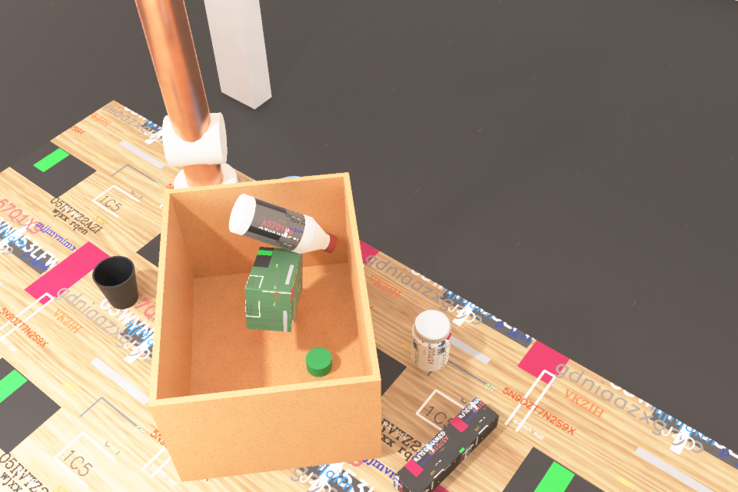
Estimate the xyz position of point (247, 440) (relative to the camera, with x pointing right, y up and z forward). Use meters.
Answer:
(-0.170, -0.273, 1.096)

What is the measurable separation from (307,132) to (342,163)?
0.700 ft

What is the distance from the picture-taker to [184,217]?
4.270 feet

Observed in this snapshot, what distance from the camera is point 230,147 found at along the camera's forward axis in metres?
2.793

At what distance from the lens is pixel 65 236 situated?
4.912 ft

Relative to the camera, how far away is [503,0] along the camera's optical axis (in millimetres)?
3416

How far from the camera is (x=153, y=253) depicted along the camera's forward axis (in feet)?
4.809

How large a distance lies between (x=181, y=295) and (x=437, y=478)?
0.497m

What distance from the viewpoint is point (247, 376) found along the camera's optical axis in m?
1.281

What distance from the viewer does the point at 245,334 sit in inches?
52.62

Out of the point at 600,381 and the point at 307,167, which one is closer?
the point at 600,381

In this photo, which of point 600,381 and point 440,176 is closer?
point 600,381

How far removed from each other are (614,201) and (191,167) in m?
1.599

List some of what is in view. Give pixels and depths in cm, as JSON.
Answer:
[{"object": "jar", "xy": [430, 340], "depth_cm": 121.8}, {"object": "bottle", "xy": [278, 226], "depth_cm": 119.3}]

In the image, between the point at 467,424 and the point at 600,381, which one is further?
the point at 600,381

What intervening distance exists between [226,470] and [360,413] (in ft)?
0.770

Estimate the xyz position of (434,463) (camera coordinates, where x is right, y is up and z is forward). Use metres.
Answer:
(0.096, -0.318, 1.138)

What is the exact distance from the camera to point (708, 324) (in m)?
2.256
